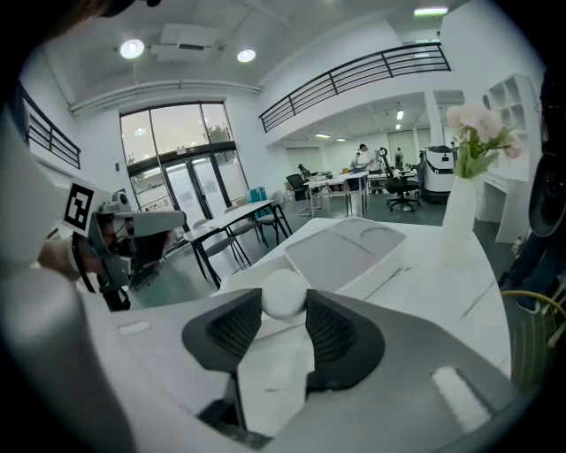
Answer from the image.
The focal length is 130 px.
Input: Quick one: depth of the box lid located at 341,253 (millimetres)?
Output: 270 millimetres or so.
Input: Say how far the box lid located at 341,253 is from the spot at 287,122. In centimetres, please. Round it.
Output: Roughly 474 centimetres in a straight line.
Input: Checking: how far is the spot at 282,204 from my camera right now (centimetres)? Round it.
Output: Depth: 201 centimetres.
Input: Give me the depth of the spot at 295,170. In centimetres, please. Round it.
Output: It's about 576 centimetres away.
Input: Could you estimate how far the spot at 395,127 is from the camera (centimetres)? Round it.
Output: Roughly 389 centimetres from the viewpoint.
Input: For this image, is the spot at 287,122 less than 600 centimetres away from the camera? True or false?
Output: true
